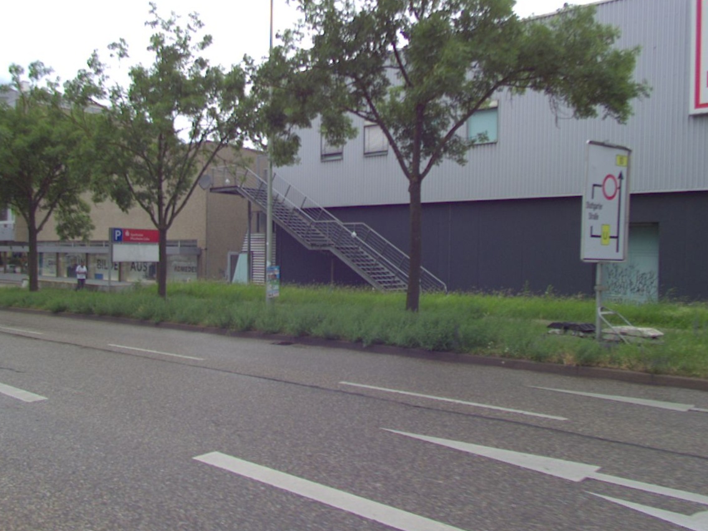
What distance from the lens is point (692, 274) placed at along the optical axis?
73.2 feet

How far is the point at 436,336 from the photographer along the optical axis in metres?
11.2

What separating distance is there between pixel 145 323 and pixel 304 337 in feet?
19.3

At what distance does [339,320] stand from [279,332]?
153 cm

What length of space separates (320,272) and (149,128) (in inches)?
620

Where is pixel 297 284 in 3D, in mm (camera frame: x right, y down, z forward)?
(-2311, 736, 24834)

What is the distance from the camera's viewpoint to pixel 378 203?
2971 cm

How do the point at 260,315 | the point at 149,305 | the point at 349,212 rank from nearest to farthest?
the point at 260,315 < the point at 149,305 < the point at 349,212

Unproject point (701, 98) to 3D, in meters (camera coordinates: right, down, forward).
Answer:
(11.38, -5.37, 21.64)

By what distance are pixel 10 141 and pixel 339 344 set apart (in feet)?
66.2

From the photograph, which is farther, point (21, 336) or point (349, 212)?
point (349, 212)

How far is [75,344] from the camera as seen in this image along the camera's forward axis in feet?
37.5

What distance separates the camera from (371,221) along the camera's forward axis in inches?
1177

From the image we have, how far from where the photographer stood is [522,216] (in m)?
25.7

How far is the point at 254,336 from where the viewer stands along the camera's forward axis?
1361 cm

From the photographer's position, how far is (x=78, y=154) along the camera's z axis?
19.3 meters

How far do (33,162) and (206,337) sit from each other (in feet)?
50.1

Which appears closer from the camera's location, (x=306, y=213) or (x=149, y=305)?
(x=149, y=305)

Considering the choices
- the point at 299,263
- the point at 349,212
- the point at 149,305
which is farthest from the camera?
the point at 299,263

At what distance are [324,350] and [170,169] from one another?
424 inches

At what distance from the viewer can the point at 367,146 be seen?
2968cm

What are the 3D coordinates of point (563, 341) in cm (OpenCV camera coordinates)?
(332, 118, 1033)

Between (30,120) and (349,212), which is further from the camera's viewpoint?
(349,212)
